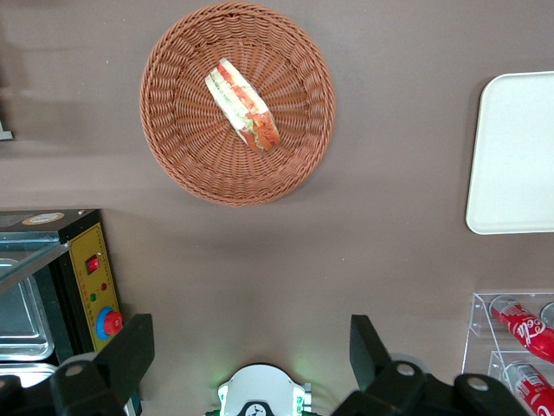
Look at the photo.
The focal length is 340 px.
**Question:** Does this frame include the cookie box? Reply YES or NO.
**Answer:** NO

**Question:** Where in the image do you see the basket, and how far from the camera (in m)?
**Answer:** (177, 148), 0.551 m

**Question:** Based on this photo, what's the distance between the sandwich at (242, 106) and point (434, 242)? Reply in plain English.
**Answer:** It's about 0.420 m.

